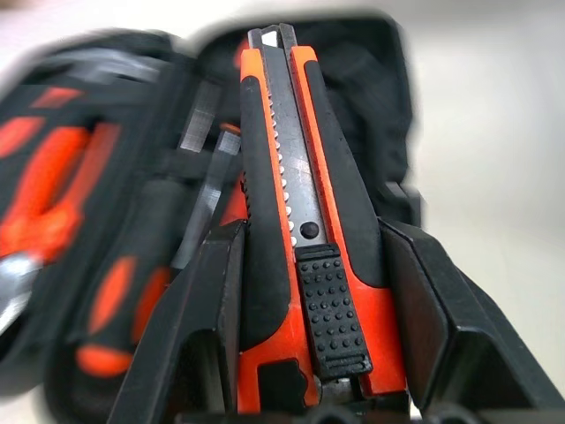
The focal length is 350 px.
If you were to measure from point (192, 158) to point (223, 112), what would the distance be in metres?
0.039

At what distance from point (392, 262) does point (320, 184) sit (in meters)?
0.033

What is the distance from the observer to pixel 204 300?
0.208 ft

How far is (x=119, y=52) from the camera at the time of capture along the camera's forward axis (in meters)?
0.250

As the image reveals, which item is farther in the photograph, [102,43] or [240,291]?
[102,43]

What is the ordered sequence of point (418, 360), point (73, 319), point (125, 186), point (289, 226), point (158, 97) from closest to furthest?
point (418, 360) → point (289, 226) → point (73, 319) → point (125, 186) → point (158, 97)

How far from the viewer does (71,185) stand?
0.188 m

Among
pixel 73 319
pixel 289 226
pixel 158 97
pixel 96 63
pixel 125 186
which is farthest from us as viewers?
pixel 96 63

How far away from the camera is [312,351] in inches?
2.98

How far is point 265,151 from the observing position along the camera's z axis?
0.368ft

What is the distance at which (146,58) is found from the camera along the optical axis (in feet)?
0.795

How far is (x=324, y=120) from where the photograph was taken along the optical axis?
11.9 centimetres

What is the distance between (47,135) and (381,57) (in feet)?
0.668

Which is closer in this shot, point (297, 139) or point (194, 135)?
point (297, 139)

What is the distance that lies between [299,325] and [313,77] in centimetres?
9.4

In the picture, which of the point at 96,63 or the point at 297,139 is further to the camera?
the point at 96,63

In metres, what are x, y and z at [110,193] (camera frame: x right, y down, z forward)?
(-0.085, -0.010, 0.171)

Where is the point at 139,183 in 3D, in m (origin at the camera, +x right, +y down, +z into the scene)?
(-0.071, -0.015, 0.174)

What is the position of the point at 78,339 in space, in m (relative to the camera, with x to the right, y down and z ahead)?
(-0.080, 0.050, 0.136)

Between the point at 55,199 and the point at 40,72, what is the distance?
0.445 ft

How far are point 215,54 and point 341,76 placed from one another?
9.4 centimetres

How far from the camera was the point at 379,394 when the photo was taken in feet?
0.233

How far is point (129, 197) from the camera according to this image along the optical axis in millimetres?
169
